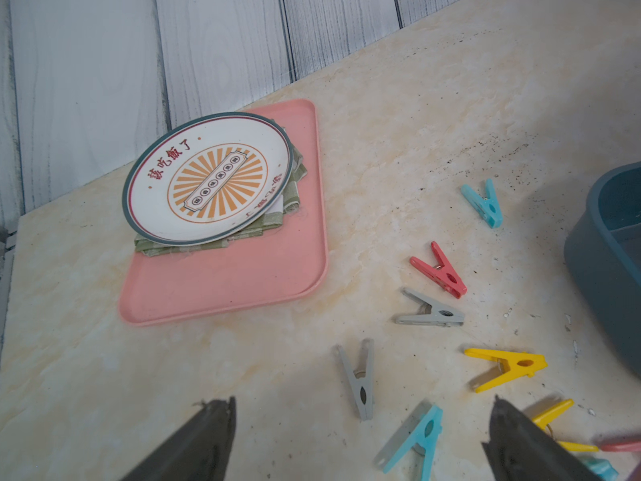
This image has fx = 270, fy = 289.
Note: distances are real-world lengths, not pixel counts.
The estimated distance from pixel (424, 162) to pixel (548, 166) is 0.130 m.
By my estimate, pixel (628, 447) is 0.146 m from the camera.
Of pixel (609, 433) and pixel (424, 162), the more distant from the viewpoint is pixel (424, 162).
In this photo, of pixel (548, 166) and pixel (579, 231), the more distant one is pixel (548, 166).
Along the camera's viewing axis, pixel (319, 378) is 0.219 m out.
